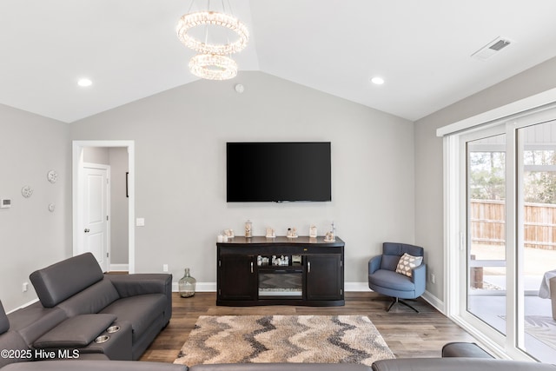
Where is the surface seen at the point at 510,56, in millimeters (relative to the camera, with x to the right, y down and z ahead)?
(1878, -1046, 2367)

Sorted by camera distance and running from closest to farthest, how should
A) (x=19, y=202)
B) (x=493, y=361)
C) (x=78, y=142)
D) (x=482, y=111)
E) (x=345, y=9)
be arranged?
(x=493, y=361) < (x=345, y=9) < (x=482, y=111) < (x=19, y=202) < (x=78, y=142)

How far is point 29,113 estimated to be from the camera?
3.80m

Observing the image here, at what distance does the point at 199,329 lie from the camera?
3256 millimetres

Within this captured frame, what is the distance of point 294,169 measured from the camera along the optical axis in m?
4.39

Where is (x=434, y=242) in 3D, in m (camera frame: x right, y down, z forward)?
(2.12, 0.77, 3.95)

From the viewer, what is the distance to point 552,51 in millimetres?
2154

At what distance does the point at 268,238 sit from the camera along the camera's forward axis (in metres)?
4.32

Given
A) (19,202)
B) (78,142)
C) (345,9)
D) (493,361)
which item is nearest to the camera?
(493,361)

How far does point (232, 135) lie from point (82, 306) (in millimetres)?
2841

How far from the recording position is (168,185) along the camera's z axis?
14.7 feet

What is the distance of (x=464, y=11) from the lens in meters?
2.12

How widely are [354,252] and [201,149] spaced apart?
2.83 meters

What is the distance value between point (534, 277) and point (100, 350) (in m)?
3.52

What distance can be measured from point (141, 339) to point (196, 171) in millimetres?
2448

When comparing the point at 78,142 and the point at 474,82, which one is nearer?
the point at 474,82

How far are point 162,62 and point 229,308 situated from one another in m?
3.28

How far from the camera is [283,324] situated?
11.1ft

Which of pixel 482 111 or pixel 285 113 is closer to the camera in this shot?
pixel 482 111

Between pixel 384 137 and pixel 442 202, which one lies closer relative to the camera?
pixel 442 202

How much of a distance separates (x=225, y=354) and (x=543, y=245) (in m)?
2.95

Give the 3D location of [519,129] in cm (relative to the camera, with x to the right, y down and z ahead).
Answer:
(216, -51, 263)

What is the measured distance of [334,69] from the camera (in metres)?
3.64
